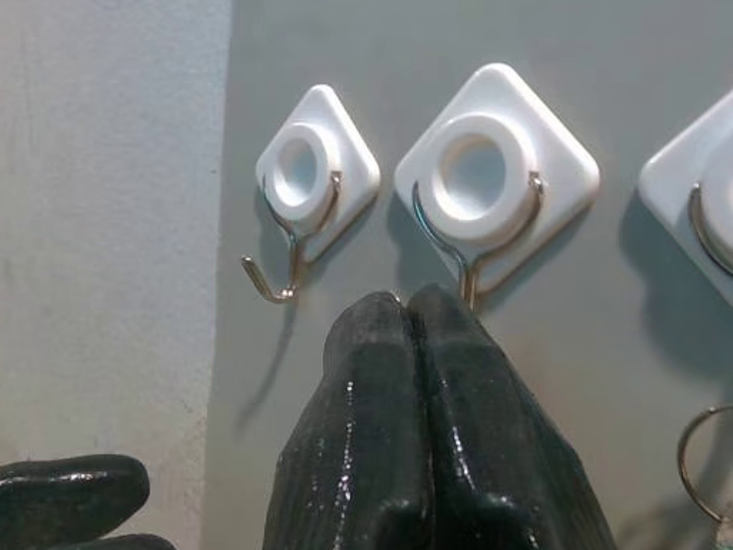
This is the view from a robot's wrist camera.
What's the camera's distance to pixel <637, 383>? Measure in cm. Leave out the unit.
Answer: 11.2
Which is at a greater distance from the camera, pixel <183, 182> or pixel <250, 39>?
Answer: pixel <183, 182>
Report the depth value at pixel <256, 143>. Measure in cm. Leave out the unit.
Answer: 19.8
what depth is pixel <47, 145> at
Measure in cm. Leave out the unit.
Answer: 34.2
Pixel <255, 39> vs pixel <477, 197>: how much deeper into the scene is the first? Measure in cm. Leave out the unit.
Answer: 6.4
